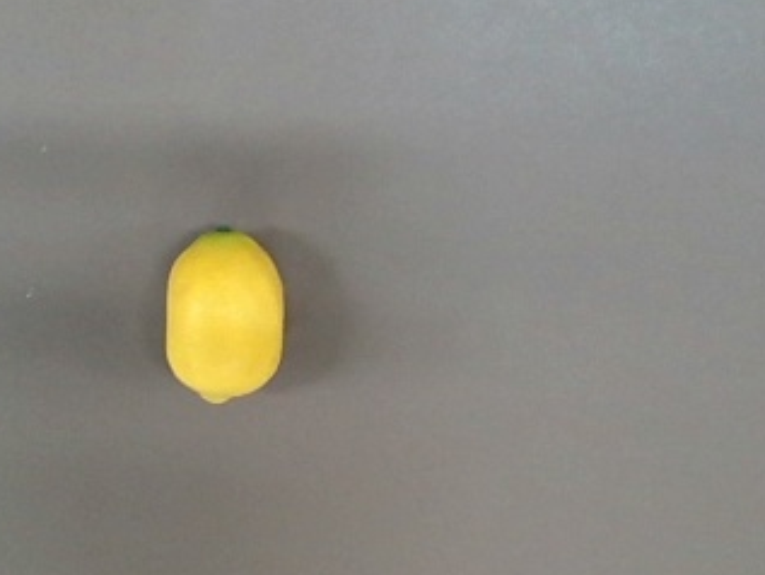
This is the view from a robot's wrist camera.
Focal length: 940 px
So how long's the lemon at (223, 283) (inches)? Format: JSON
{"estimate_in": 3.4}
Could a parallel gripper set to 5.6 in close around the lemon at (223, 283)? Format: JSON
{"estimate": true}
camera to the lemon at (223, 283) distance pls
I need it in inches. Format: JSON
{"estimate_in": 17.8}
